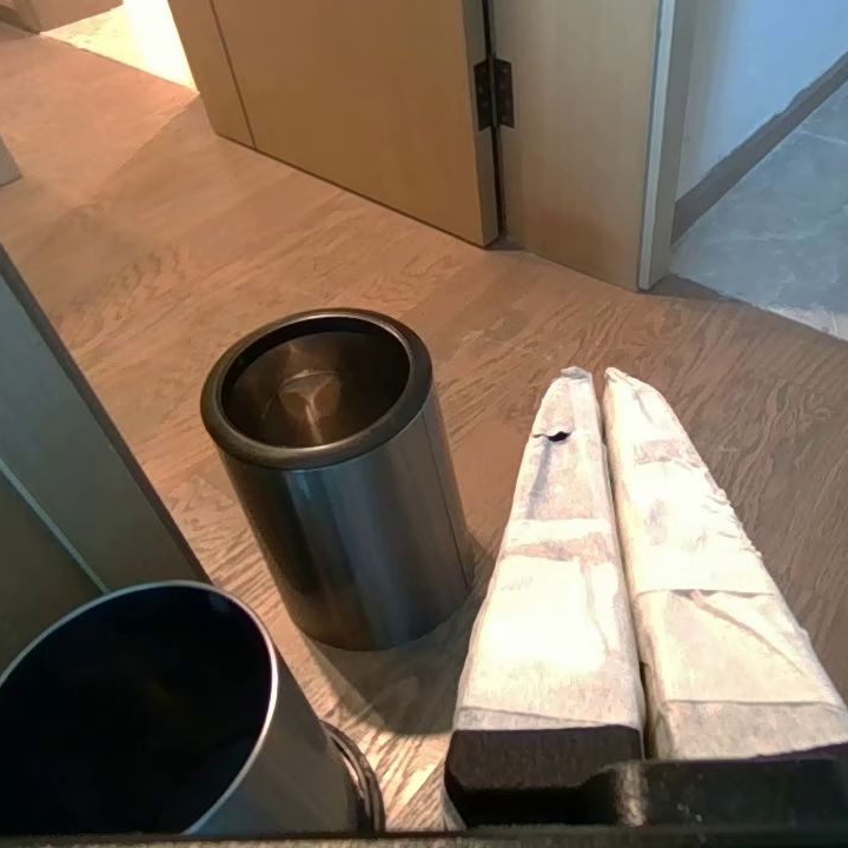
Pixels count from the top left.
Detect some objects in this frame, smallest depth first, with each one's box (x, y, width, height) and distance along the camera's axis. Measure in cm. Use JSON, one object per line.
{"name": "dark metal trash can", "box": [201, 310, 270, 340], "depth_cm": 75.6}
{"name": "metal door hinge", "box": [472, 58, 43, 72], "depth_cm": 118.0}
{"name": "wooden door", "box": [211, 0, 286, 244], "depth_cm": 130.8}

